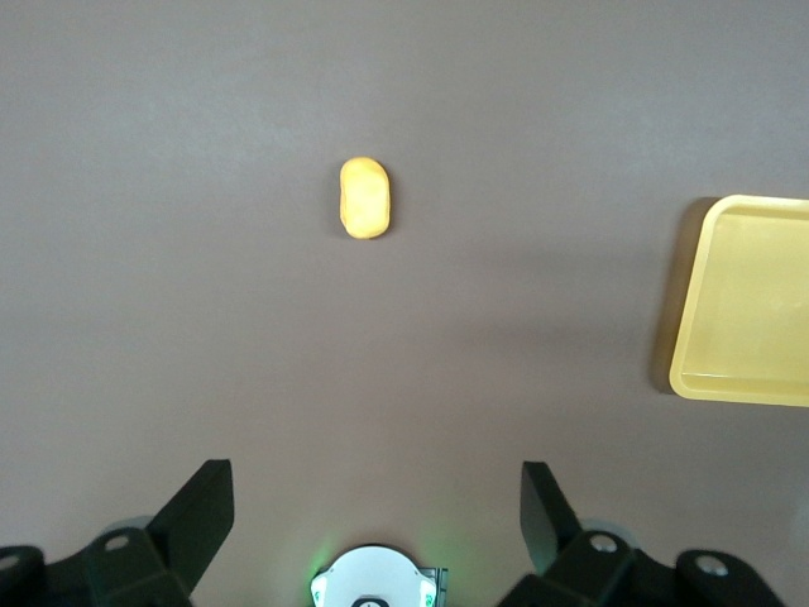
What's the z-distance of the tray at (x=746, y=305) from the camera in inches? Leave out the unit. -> 24.7
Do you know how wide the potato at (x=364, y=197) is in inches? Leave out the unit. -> 2.3
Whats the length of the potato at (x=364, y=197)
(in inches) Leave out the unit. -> 3.7
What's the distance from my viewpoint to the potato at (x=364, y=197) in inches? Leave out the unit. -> 21.7
